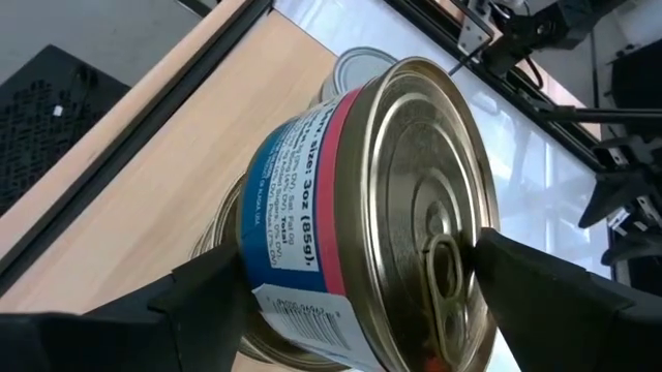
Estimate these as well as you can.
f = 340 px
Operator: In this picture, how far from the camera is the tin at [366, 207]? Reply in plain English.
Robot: 7.1 cm from the camera.
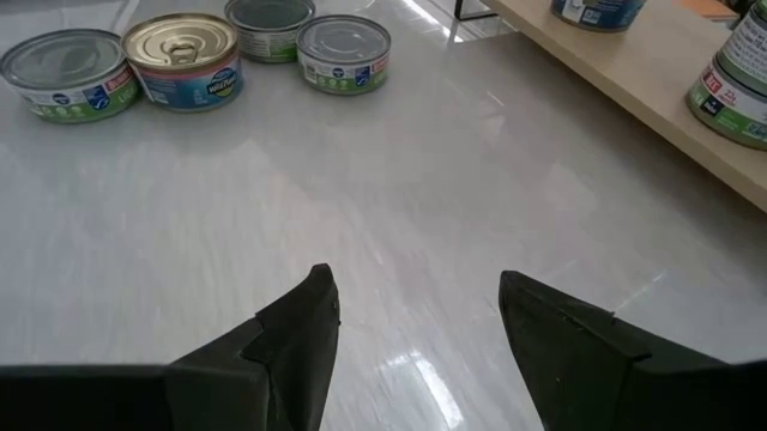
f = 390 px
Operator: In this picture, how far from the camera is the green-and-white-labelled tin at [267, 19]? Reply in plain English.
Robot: 36.5 cm from the camera.
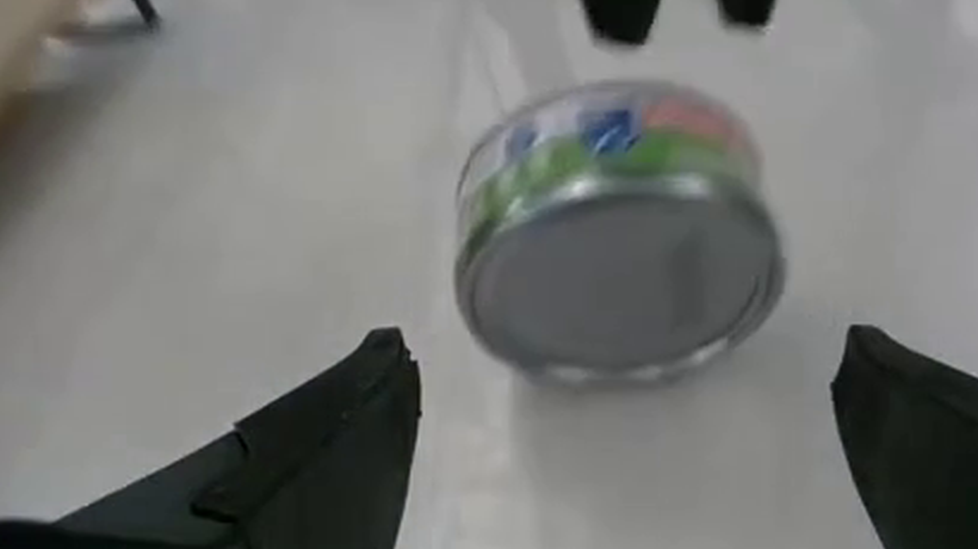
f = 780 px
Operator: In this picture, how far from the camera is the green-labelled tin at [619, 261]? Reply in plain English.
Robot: 18.6 cm from the camera.
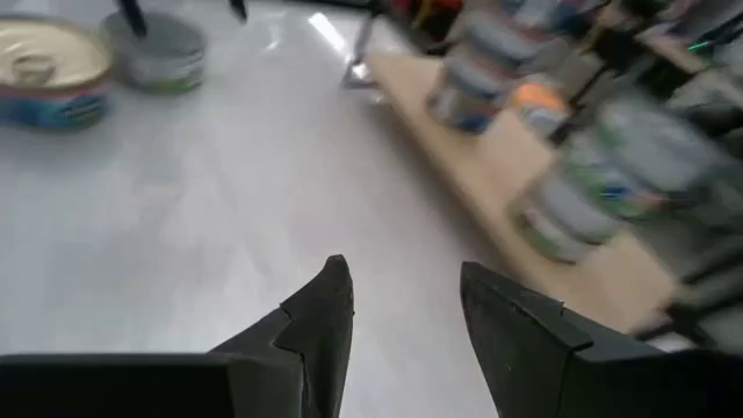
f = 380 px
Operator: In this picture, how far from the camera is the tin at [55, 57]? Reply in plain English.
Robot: 26.9 cm from the camera.
